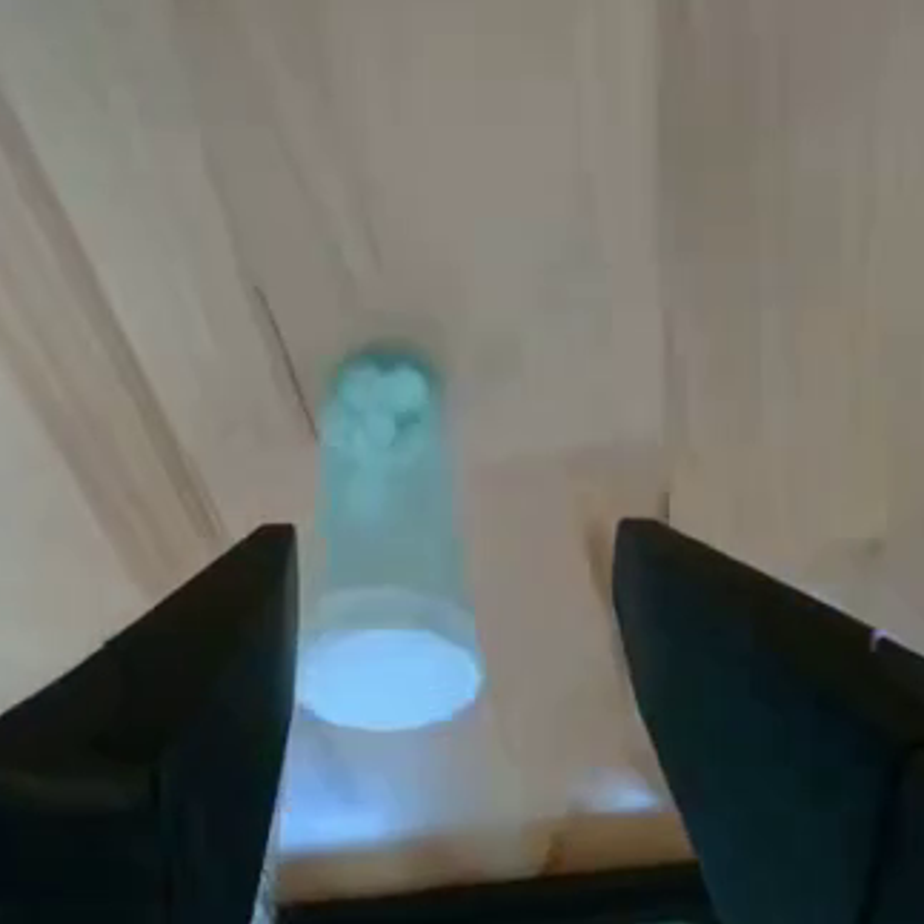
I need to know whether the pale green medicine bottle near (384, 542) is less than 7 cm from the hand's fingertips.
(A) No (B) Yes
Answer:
(B)
